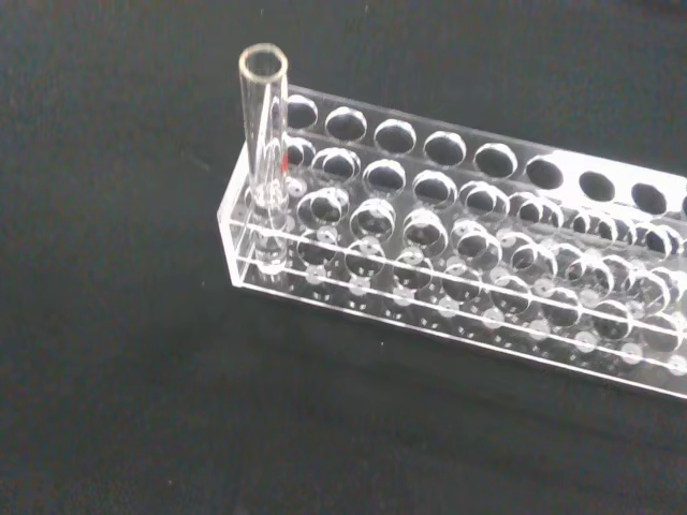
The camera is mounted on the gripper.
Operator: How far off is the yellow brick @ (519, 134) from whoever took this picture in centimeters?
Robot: no yellow brick visible
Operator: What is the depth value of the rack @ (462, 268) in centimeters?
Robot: approximately 29.7 centimeters
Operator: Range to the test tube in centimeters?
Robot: approximately 25.6 centimeters
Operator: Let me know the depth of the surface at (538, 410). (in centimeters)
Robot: approximately 32.8 centimeters
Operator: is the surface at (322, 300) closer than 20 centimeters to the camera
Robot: nope
